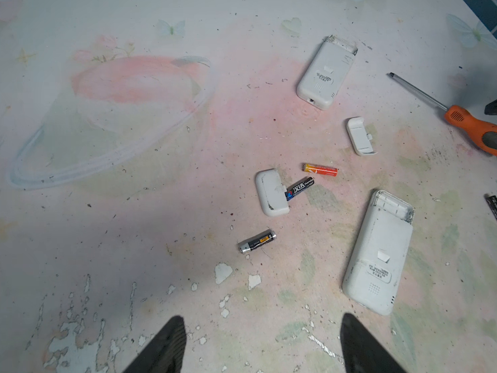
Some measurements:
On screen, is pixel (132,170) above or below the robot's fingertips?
Above.
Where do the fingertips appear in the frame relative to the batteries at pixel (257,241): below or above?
Below.
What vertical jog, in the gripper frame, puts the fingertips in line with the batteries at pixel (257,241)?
70 millimetres down.
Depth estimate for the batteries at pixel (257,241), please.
253 millimetres.
